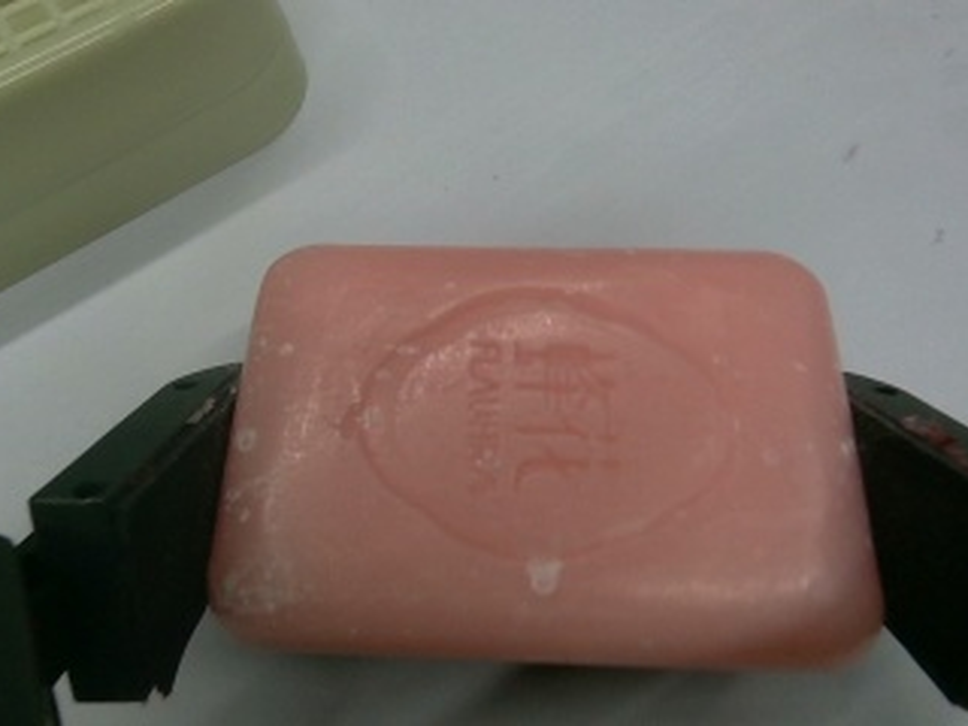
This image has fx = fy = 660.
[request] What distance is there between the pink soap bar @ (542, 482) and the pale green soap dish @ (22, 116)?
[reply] Close to 3.8 inches.
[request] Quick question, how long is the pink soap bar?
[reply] 2.7 inches, roughly.
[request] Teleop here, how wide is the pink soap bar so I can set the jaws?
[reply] The pink soap bar: about 1.8 inches.
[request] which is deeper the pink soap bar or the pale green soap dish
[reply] It's the pale green soap dish.
